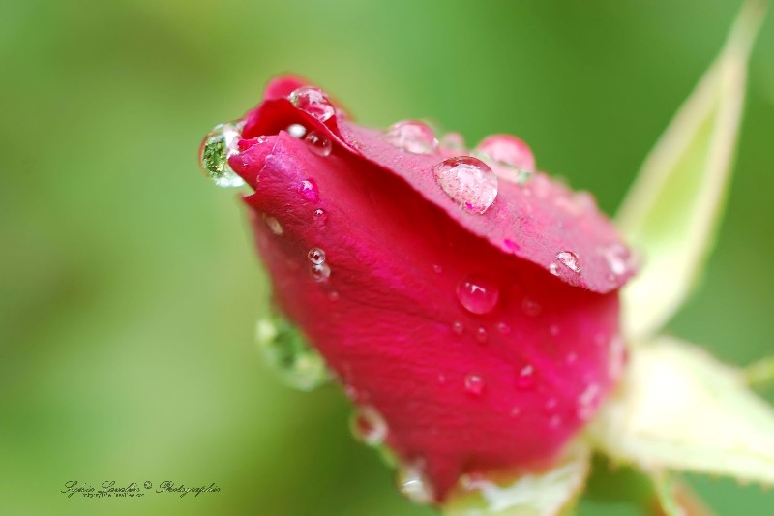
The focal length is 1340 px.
1. How far away from the viewer does the rose bud seen at (434, 281) sit, in centimetres? A rough figure will do. Answer in a sentence.
The z-distance from the camera to the rose bud seen at (434, 281) is 7 centimeters.
2. How far does the camera sit from the green leaf seen at (524, 490), in centimetres? A rough figure will do. Answer in a sentence.
The depth at the green leaf seen at (524, 490) is 8 centimeters.
3. At what distance from the camera does the tiny water bead seen at (290, 353) appear, in centimetres? A rough figure will do. Answer in a sentence.
In camera coordinates, the tiny water bead seen at (290, 353) has a depth of 8 centimeters.
4. Depth reading at the spot at pixel (302, 212), in centimetres? A rough figure will do. Tell me briefly.
The depth at the spot at pixel (302, 212) is 6 centimeters.
5. What's the z-distance of the spot at pixel (491, 224) from the camera, in centimetres? A rough figure will do. Answer in a sentence.
The camera's distance to the spot at pixel (491, 224) comes out to 7 centimeters.
6. Depth of the spot at pixel (502, 347) from the viewer, in centimetres? A rough figure will do. Answer in a sentence.
The spot at pixel (502, 347) appears at a camera distance of 7 centimeters.
7. Depth of the spot at pixel (336, 342) from the viewer, in centimetres? A rough figure will do. Answer in a sentence.
Looking through the camera, the spot at pixel (336, 342) is about 7 centimeters away.
